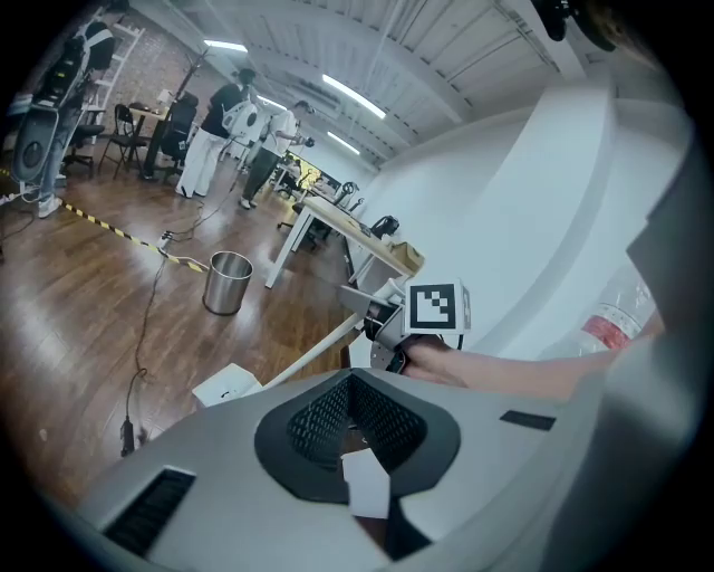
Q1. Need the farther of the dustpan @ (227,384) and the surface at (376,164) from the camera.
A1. the surface at (376,164)

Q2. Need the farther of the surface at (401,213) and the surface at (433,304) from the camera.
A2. the surface at (401,213)

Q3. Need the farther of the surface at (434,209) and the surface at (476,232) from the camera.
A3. the surface at (434,209)

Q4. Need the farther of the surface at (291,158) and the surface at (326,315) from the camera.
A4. the surface at (291,158)

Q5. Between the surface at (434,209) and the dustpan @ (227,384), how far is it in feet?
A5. about 7 ft

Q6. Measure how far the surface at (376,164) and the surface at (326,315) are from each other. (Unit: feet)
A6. about 17 ft

